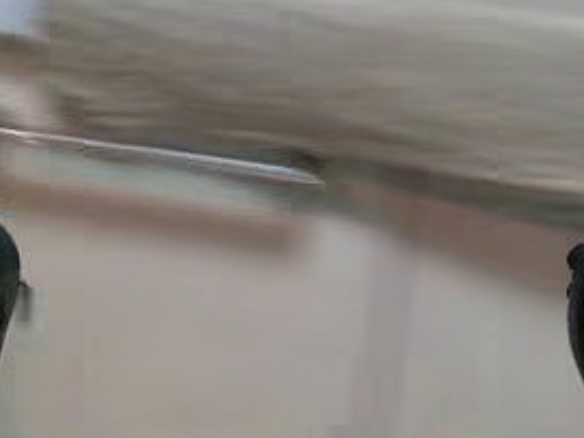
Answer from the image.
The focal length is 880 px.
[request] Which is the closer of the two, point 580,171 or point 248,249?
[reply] point 580,171
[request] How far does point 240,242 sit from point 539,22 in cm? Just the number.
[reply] 19.7
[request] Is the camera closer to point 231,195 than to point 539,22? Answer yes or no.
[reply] no
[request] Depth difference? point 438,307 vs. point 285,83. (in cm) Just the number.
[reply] 6.7
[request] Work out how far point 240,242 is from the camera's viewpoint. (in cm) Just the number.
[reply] 48.6
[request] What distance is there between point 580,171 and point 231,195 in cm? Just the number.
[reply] 17.7
